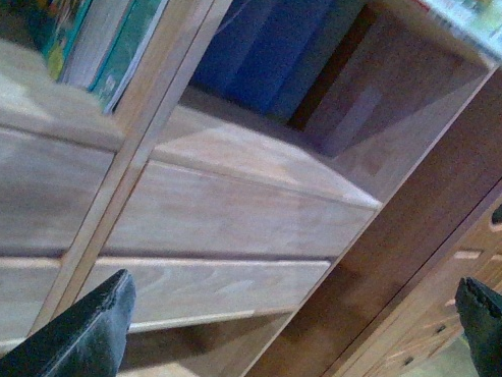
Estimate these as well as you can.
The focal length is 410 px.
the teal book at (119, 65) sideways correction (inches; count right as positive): -6
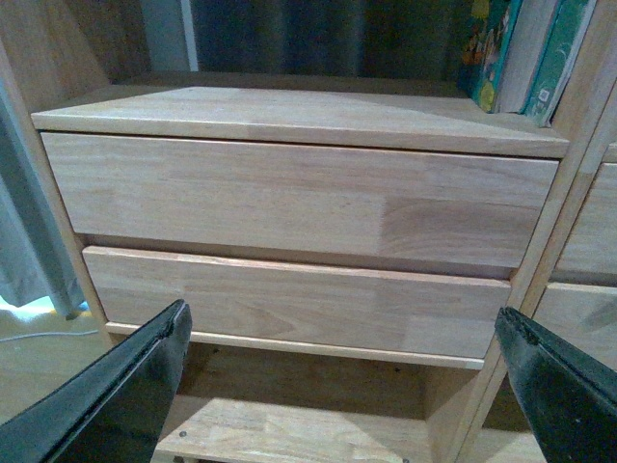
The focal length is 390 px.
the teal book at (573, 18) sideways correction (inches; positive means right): 9
